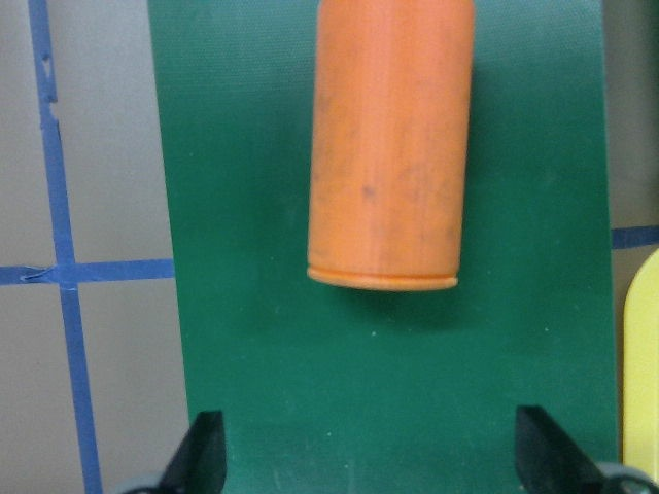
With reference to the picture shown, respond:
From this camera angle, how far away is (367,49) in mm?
128

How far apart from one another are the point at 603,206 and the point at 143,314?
212 mm

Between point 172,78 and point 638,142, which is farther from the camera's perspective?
point 638,142

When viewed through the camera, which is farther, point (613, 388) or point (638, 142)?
point (638, 142)

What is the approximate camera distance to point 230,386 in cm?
17.1

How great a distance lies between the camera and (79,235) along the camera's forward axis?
0.246 m

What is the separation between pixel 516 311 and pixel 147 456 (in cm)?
20.4

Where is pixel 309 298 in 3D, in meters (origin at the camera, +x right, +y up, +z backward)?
(-0.008, -0.018, -0.167)

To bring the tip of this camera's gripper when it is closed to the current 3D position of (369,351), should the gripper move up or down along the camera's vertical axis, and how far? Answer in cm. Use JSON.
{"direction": "up", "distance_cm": 2.1}

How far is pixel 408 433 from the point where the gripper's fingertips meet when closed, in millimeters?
19

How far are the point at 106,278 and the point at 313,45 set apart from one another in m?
0.162

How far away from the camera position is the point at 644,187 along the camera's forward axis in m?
0.218

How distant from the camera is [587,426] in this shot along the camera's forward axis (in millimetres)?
162

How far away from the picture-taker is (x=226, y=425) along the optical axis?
17.2 cm

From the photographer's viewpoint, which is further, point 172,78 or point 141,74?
point 141,74

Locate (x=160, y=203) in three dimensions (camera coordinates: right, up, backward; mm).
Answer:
(-86, 22, -241)

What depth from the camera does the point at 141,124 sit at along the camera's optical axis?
0.238 m

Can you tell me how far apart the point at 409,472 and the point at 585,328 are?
3.08 inches

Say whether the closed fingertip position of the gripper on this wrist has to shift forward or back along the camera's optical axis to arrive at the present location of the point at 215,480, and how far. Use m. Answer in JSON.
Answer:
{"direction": "back", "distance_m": 0.024}

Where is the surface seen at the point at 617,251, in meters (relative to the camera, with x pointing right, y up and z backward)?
(0.132, -0.002, -0.220)

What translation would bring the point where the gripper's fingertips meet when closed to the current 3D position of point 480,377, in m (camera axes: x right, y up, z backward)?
(0.039, 0.013, -0.004)

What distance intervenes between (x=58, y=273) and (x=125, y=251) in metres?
0.039

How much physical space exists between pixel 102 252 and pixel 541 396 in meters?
0.211

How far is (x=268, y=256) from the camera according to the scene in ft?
0.546

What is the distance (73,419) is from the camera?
0.835 feet
